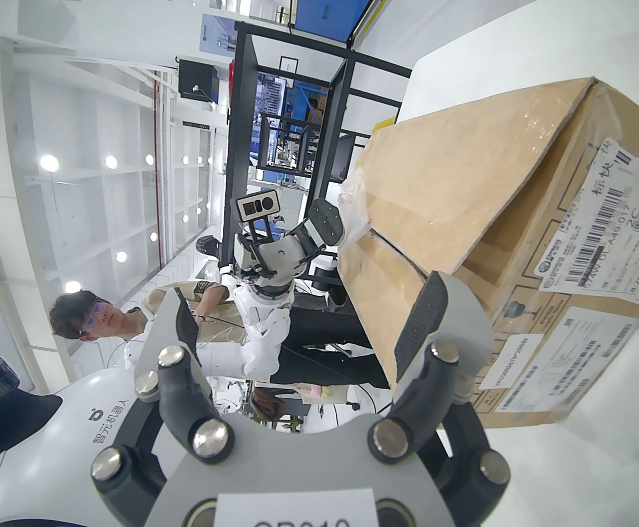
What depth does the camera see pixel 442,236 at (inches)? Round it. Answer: 6 inches
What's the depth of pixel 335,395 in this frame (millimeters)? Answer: 1380 millimeters
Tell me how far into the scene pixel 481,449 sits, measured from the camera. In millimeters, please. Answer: 64 millimeters
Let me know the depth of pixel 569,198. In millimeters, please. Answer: 112 millimeters
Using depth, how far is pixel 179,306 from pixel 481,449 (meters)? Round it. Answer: 0.11 meters
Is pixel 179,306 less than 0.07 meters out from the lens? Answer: no
